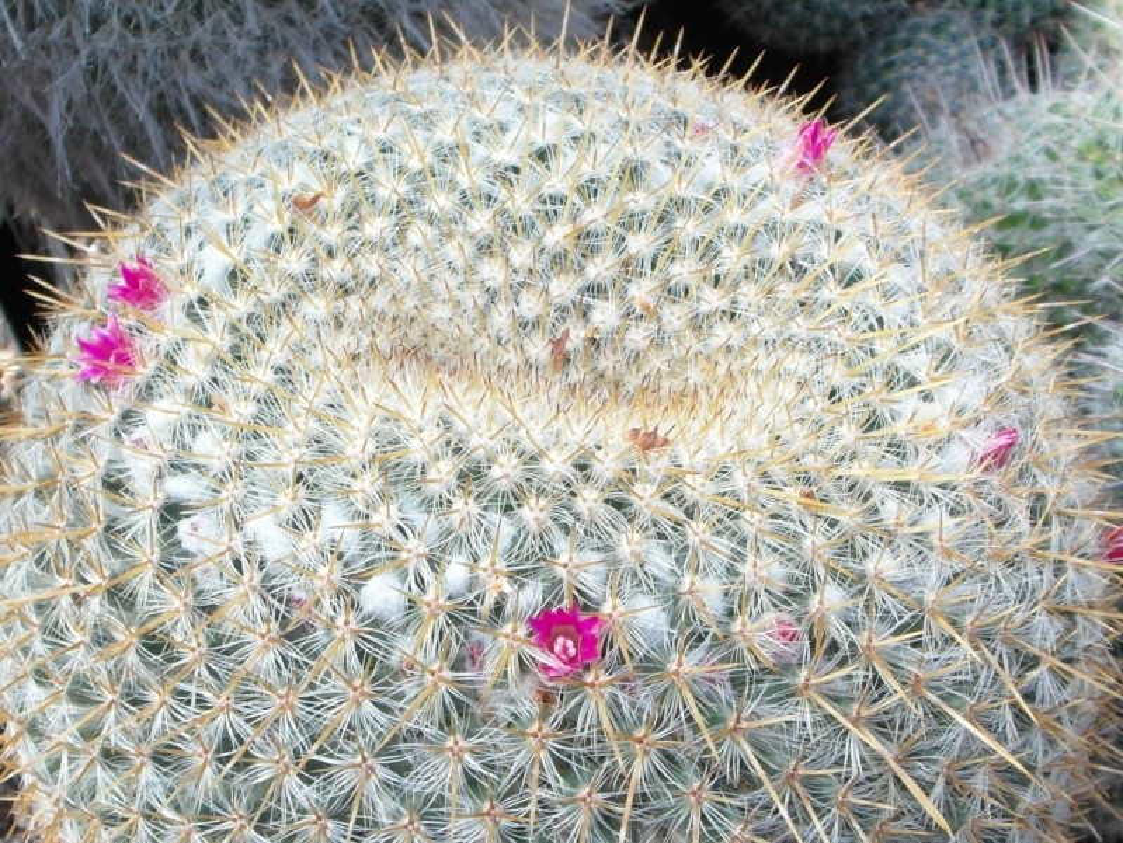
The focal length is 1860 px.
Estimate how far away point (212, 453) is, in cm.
37.2
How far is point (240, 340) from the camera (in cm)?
38.8
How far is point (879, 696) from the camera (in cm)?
36.2
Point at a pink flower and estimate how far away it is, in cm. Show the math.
Pixel: (566, 640)
Opposite edges: (542, 612), (587, 664)
Apparent size = sqrt((587 - 542)^2 + (664 - 612)^2) = 69 px
Real size ≈ 1.3 cm
Depth = focal length * real size / apparent size = 1860 * 1.3 / 69 = 35.0 cm
